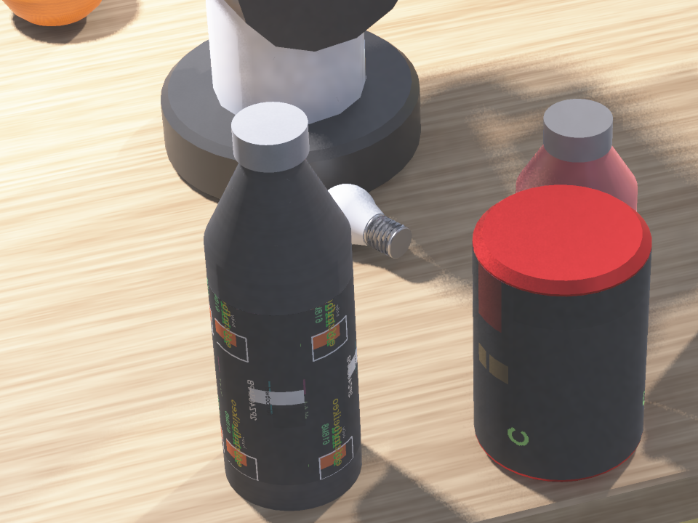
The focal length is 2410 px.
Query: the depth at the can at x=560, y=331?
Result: 97.7 cm
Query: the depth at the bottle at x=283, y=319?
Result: 96.2 cm
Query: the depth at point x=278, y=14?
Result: 112.8 cm
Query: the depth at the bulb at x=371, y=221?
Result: 115.0 cm
